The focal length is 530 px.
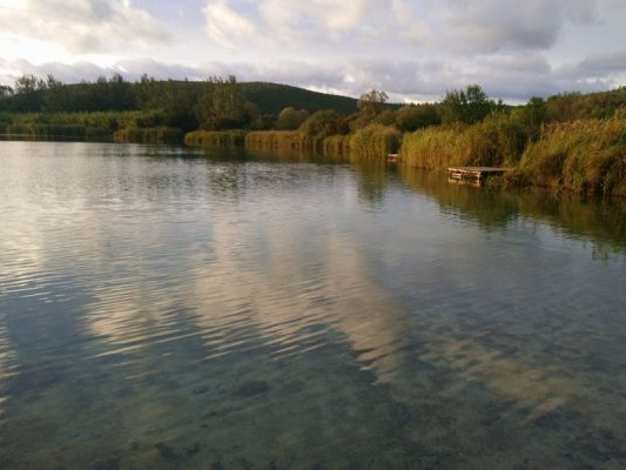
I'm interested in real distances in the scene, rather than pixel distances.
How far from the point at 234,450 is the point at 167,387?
43.0 inches

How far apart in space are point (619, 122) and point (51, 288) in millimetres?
18049

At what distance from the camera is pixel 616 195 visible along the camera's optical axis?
56.9 feet

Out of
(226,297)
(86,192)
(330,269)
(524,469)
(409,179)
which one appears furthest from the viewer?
(409,179)

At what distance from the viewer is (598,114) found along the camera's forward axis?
3117 centimetres

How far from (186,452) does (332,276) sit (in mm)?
4353

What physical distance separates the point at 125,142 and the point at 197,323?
64882 mm

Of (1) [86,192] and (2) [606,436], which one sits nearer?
(2) [606,436]

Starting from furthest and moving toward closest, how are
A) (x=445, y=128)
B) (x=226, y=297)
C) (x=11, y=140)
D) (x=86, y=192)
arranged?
1. (x=11, y=140)
2. (x=445, y=128)
3. (x=86, y=192)
4. (x=226, y=297)

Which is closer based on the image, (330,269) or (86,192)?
(330,269)

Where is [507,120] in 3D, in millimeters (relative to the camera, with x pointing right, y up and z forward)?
(8595, 5051, 22877)

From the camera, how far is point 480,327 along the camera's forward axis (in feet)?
18.4

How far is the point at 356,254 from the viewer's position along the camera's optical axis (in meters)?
9.11

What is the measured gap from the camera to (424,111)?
46.7 m

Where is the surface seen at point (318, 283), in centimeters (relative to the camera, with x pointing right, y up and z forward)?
(9, -66, 726)

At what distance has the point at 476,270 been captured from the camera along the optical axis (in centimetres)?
802

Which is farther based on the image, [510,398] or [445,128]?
[445,128]

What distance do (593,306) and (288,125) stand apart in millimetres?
66781

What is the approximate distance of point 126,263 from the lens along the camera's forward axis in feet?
27.1

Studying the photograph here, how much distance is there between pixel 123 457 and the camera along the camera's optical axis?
11.4 feet

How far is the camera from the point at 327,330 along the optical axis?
5550 mm

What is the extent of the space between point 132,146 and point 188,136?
13.0m

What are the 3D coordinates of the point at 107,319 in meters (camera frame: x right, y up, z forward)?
(-2.18, -0.90, 5.91)
